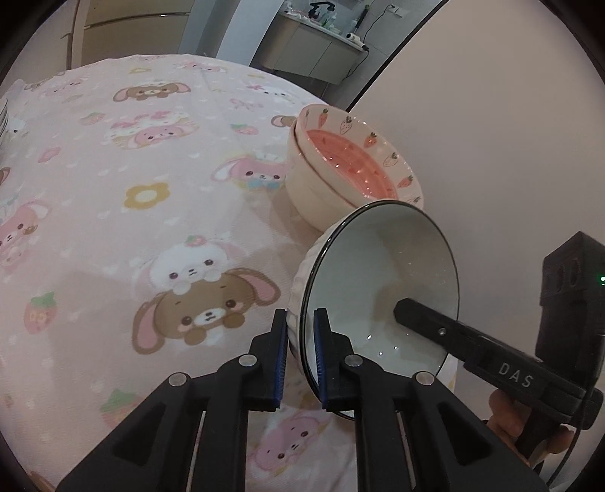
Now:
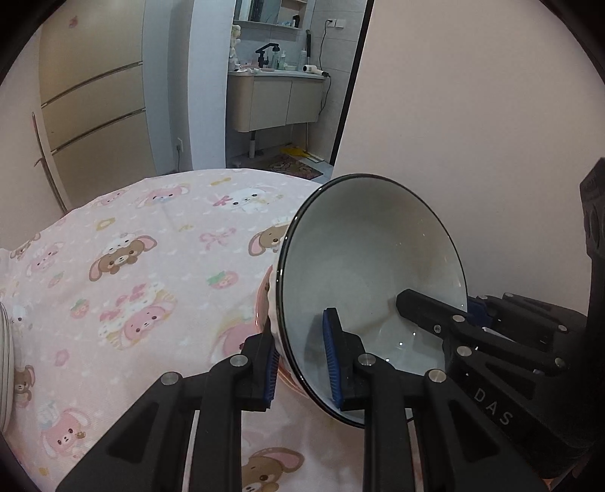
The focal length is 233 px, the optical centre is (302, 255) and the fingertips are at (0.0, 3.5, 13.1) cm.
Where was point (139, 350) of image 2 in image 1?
[144, 152]
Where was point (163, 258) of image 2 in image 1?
[194, 101]
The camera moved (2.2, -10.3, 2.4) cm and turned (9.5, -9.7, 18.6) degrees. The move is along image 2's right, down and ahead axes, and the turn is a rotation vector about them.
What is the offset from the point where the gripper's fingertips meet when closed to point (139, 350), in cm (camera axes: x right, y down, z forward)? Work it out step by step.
Same point in image 1: (144, 152)
Lens distortion: too large to triangulate
Depth ≈ 15.8 cm
Right of the camera ≈ -14.6 cm
Down from the camera ≈ 8.5 cm
From the fingertips = (right, down, depth) - fingertips = (-14.6, 8.5, 15.8) - (0.0, 3.5, 13.1) = (-14.6, 5.0, 2.7) cm
Is that point where the fingertips would close? no
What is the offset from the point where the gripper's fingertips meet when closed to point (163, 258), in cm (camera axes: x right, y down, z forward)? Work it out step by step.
Same point in image 1: (194, 101)
Lens distortion: too large to triangulate
Depth ≈ 23.0 cm
Right of the camera ≈ -15.7 cm
Down from the camera ≈ 0.4 cm
From the fingertips = (right, down, depth) - fingertips = (-15.7, 0.4, 23.0) - (0.0, 3.5, 13.1) = (-15.7, -3.1, 9.9) cm
Is that point where the fingertips would close? no
